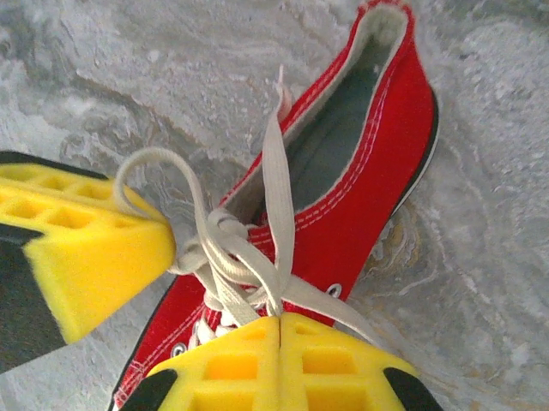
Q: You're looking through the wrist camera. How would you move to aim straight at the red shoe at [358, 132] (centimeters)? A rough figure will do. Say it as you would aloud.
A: right by three centimetres, then up by five centimetres
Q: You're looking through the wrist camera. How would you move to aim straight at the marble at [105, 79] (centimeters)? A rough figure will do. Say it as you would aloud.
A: left by fourteen centimetres, then up by five centimetres
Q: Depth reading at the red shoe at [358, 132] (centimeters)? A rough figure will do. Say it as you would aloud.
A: twelve centimetres
